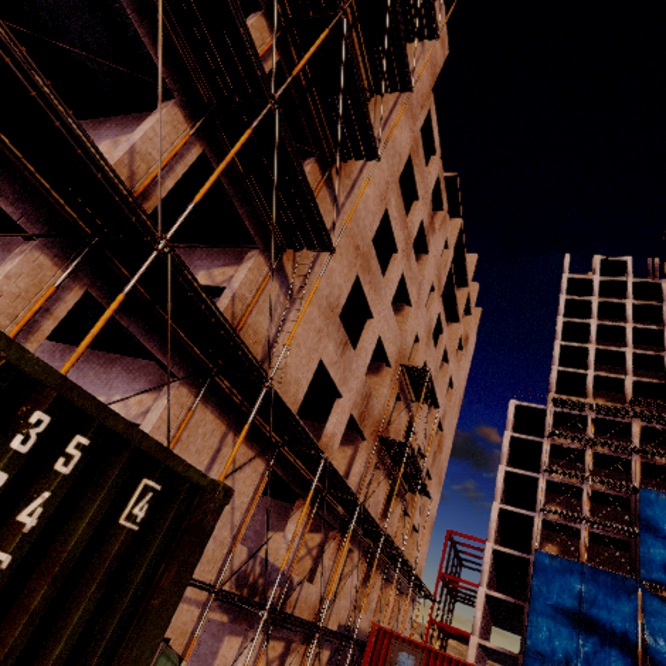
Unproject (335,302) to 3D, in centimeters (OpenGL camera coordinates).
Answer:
(8, 111, -1614)

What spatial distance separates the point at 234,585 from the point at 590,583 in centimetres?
3865

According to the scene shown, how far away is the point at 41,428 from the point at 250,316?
996 cm

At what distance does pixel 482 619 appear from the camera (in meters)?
44.2

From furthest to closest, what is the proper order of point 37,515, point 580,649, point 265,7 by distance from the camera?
point 580,649
point 265,7
point 37,515

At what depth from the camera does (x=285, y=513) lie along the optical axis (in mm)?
20339

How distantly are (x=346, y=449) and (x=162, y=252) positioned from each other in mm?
16325

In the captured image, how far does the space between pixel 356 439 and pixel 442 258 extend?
1505 centimetres

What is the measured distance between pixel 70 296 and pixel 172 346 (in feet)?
8.02

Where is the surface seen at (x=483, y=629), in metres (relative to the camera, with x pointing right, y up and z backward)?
(15.51, -30.44, -46.93)

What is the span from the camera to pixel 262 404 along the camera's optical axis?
11163 millimetres

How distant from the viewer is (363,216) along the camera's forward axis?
17.5m

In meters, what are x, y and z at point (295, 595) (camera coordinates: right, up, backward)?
(-1.31, -9.16, -16.02)

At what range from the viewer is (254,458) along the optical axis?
40.6 feet

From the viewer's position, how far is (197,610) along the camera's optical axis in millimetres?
11284

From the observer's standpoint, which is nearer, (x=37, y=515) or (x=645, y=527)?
(x=37, y=515)

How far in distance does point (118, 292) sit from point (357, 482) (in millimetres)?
14993

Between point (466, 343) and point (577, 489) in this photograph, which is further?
point (577, 489)

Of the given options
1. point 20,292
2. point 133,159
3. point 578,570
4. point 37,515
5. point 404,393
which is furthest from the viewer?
point 578,570

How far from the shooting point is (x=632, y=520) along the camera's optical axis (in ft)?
137

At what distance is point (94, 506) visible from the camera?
7.03ft

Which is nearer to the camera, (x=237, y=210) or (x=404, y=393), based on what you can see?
(x=237, y=210)

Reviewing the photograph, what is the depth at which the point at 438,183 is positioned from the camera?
27256 millimetres
